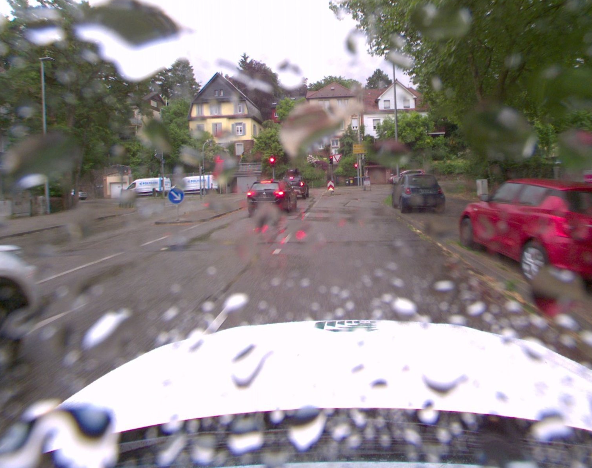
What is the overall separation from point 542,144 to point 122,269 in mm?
55575

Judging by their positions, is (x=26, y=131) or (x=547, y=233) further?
(x=26, y=131)

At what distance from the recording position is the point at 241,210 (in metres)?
18.1

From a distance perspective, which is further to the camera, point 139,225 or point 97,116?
point 97,116

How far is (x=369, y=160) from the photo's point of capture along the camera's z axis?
5015cm

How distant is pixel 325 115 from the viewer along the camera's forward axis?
189 feet

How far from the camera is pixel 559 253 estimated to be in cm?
449

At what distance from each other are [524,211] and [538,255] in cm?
60

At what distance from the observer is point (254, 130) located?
2445 inches

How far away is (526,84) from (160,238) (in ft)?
72.6

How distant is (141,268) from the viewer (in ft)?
46.8

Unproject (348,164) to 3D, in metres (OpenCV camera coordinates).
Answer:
(7.20, -9.24, 50.31)

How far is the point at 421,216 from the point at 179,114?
2129 inches

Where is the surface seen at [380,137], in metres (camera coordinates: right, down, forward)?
(12.67, -14.05, 53.91)

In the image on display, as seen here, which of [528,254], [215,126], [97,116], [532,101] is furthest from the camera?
[215,126]

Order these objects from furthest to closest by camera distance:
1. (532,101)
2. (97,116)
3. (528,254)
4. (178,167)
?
(178,167), (97,116), (532,101), (528,254)

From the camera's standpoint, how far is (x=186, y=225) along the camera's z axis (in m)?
14.5

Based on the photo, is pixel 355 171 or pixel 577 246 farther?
pixel 355 171

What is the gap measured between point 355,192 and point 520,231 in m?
26.2

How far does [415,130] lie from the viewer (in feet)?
163

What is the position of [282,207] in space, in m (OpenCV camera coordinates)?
(-0.47, -1.15, 16.22)

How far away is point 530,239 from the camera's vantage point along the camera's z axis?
4578mm

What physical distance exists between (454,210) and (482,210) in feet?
29.5
